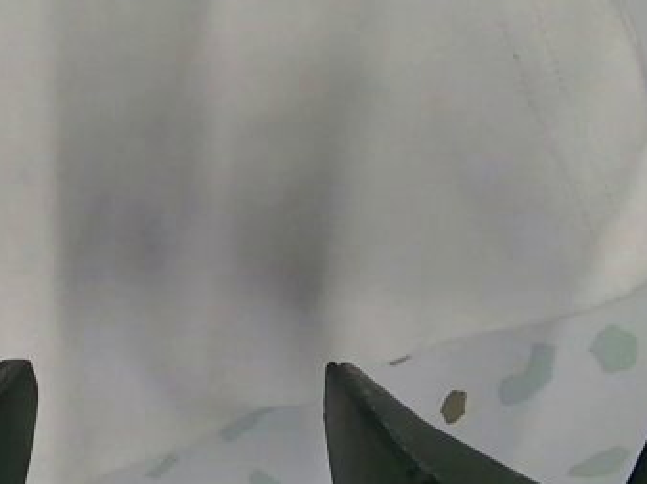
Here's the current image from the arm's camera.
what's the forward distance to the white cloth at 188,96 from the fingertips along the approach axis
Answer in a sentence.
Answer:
In the pointing direction, the distance still to close between the jaws and the white cloth at 188,96 is 4.4 centimetres.
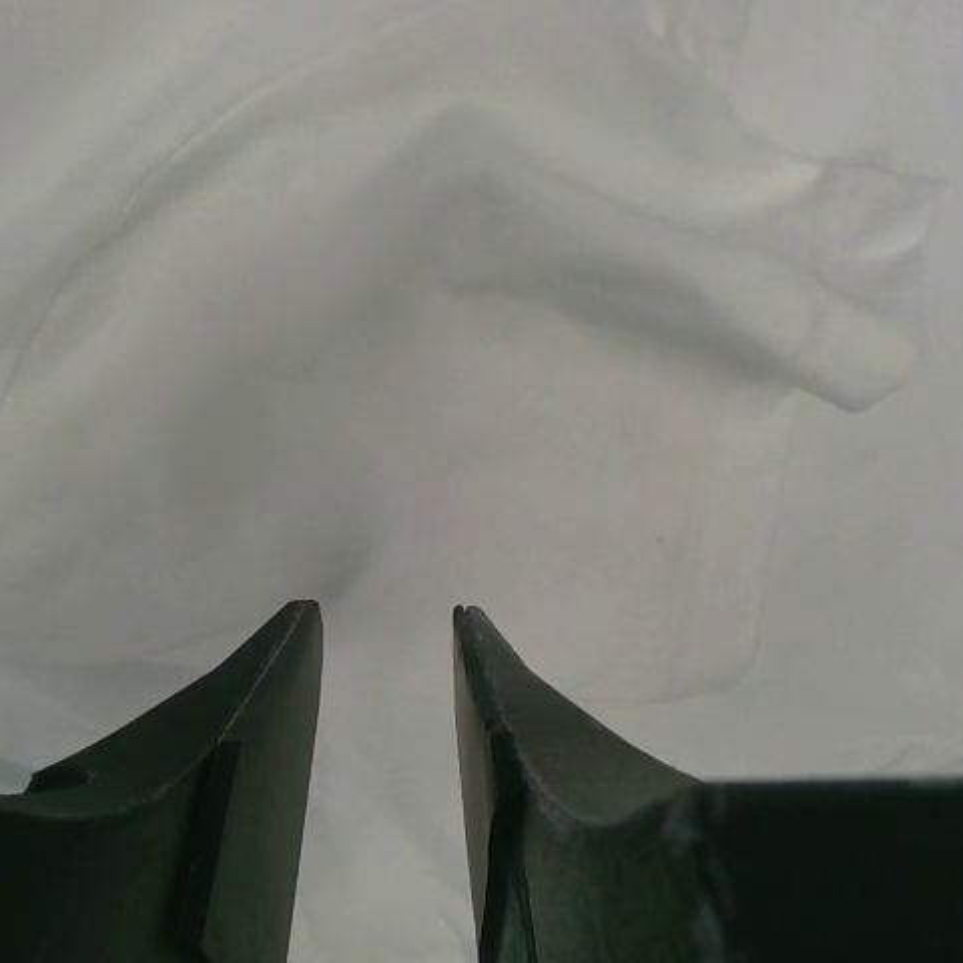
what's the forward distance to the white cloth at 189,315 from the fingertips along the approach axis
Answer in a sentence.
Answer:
In the pointing direction, the distance still to close between the jaws and the white cloth at 189,315 is 6.2 centimetres.
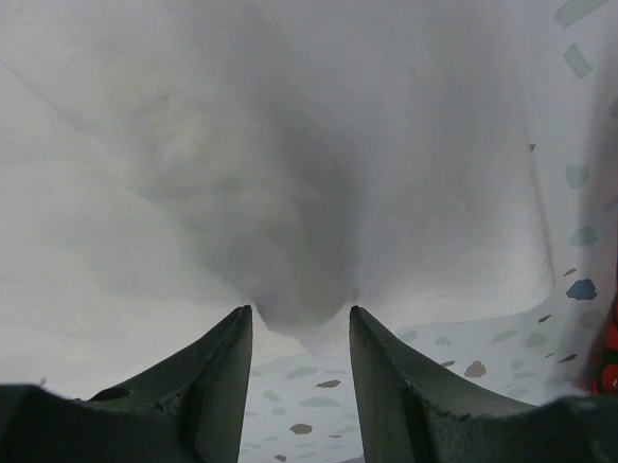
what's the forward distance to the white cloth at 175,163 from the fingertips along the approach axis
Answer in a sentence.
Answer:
In the pointing direction, the distance still to close between the jaws and the white cloth at 175,163 is 0.8 centimetres.
